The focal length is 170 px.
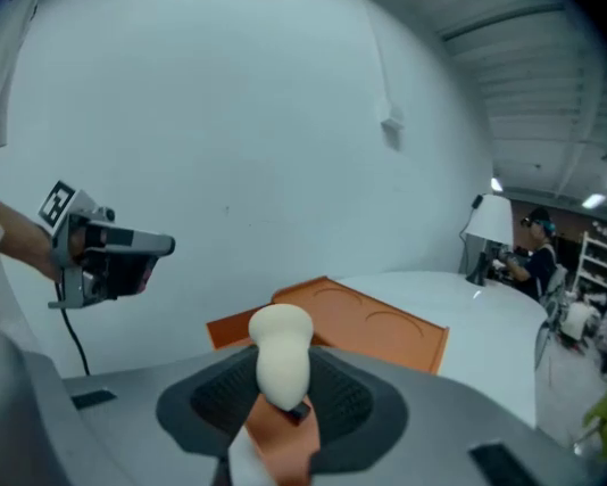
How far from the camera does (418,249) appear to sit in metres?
0.741

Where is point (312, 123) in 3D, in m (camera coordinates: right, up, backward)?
(0.029, 0.330, -0.432)

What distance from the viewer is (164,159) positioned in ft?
0.979

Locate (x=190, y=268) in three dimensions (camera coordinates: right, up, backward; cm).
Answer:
(-27.6, -5.7, -36.4)

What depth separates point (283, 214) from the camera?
44.5 centimetres

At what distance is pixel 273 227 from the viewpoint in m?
0.439

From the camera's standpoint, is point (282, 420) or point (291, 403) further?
point (282, 420)

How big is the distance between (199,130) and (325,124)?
33.3cm

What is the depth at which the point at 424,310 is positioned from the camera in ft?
1.262

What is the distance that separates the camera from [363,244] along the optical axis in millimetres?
579

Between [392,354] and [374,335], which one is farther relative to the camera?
[374,335]

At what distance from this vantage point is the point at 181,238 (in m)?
0.345

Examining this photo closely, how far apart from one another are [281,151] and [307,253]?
0.282m

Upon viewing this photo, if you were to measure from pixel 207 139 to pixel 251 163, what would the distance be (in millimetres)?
119

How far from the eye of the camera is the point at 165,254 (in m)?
0.170

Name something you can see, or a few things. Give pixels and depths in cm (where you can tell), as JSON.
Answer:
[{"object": "table lamp", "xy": [485, 222]}, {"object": "cream makeup sponge", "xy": [282, 354], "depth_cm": 9.5}, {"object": "box", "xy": [375, 324], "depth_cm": 22.4}]

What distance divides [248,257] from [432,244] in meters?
0.893
